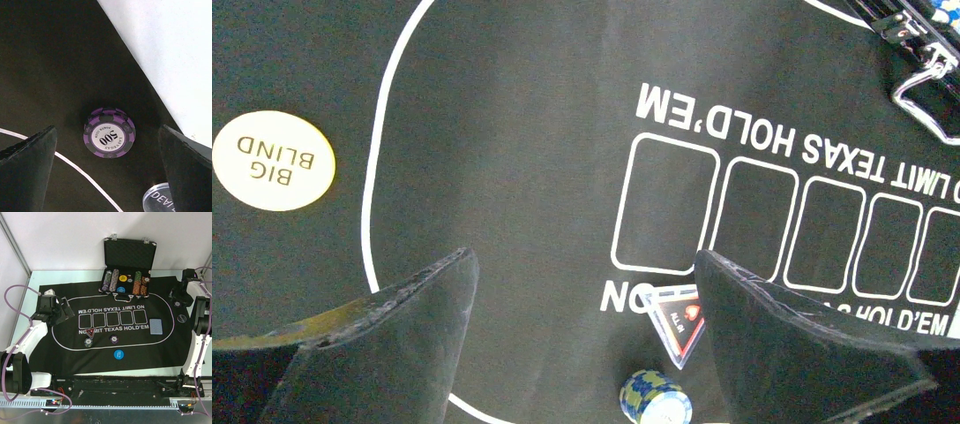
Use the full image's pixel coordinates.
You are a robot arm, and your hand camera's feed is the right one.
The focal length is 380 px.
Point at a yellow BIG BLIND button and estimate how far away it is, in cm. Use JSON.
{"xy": [272, 160], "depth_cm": 19.2}
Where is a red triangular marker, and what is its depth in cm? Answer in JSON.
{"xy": [680, 321], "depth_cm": 27.5}
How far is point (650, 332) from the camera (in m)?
0.28
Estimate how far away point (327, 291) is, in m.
0.21
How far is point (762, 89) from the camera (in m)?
0.28
